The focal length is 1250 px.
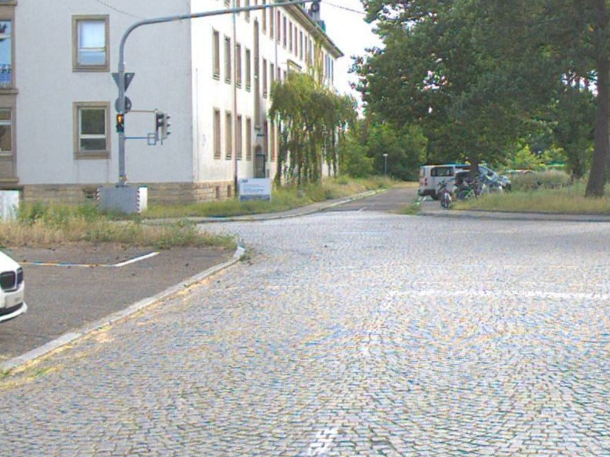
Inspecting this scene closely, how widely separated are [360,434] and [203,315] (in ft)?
23.1

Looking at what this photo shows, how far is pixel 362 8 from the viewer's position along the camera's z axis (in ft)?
201

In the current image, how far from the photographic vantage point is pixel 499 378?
30.5 ft

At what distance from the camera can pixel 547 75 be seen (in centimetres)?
4362

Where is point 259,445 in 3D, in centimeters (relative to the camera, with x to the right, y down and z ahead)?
(-26, 120, 744)

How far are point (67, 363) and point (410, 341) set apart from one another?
10.1 ft

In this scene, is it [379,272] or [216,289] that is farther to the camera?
[379,272]

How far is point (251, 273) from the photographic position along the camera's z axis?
2008cm

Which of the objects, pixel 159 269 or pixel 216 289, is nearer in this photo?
pixel 216 289

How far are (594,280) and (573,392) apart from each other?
9056mm

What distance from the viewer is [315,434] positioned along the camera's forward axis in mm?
7552

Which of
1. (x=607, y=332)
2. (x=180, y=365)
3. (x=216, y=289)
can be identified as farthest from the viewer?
(x=216, y=289)

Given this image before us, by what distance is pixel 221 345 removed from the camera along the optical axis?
1169 centimetres

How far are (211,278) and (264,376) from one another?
10.1 meters

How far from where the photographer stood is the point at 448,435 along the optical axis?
7.42 meters

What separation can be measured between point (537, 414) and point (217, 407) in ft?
7.02

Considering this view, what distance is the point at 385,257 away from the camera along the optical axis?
22.1 meters

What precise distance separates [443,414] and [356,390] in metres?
1.08

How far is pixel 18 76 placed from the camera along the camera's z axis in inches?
2109

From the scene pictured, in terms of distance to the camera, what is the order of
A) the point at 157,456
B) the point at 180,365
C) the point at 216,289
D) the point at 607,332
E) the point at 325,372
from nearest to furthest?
1. the point at 157,456
2. the point at 325,372
3. the point at 180,365
4. the point at 607,332
5. the point at 216,289

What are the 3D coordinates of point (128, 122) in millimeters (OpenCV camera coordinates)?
(-7283, -4202, 53106)

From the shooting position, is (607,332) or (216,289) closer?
(607,332)

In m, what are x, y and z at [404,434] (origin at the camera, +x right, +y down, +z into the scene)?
(0.59, 1.17, 7.43)
